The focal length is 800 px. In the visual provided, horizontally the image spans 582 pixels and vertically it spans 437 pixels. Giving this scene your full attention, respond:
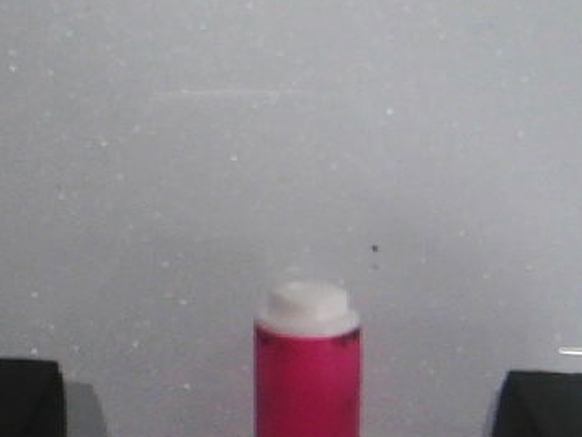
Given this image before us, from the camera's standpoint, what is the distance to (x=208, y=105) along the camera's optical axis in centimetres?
12.4

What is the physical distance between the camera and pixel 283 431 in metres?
0.12

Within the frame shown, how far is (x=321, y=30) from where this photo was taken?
0.12m

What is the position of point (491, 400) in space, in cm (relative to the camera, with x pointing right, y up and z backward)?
(3.2, -2.9, -12.8)

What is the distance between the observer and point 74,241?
12.7 cm

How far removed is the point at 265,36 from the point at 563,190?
2.04 inches

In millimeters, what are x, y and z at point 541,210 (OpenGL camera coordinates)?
(39, 1, -125)

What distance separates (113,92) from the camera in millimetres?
124

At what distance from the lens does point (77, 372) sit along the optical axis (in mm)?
128

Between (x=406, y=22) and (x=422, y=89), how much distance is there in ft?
0.03

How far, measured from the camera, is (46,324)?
12.8 centimetres

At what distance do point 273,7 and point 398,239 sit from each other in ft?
0.13

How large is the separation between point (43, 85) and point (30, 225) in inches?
0.85

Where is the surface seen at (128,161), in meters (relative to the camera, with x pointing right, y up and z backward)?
(-0.025, 0.009, -0.125)

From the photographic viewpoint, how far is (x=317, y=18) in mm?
123

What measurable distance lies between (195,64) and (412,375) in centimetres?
6.0

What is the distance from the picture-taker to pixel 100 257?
12.7cm

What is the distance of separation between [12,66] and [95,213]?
26 mm
